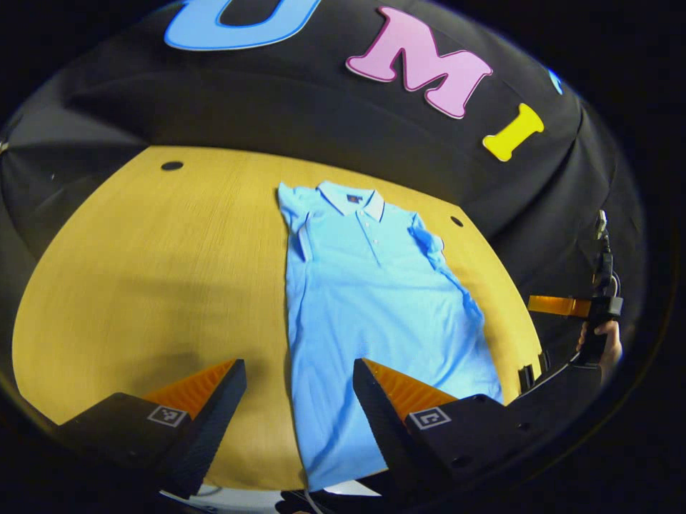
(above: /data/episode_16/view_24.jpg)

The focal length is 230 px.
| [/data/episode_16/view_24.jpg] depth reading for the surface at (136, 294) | 18 cm |
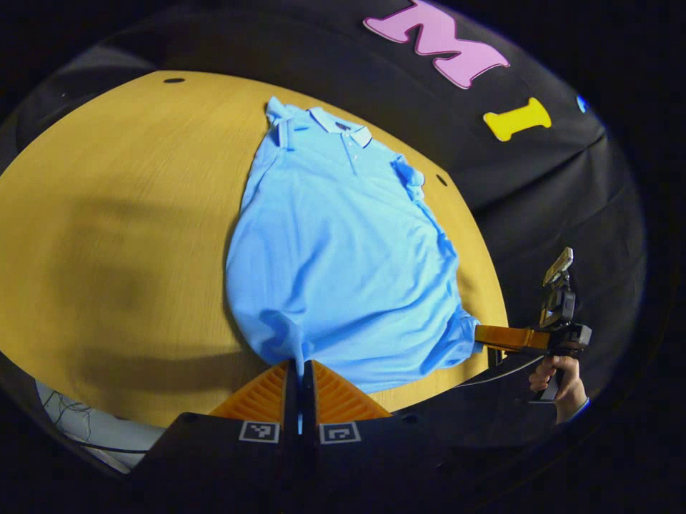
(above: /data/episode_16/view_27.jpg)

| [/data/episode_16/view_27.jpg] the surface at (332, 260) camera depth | 23 cm |
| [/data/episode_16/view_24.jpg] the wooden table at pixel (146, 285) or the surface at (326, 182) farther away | The surface at (326, 182) |
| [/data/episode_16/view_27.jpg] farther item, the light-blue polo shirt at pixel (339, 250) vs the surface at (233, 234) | The light-blue polo shirt at pixel (339, 250) |
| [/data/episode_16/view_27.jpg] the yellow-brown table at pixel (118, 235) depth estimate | 12 cm |
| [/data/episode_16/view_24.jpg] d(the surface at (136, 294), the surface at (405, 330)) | 35 cm |
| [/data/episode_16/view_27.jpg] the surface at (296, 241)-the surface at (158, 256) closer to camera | The surface at (158, 256) |
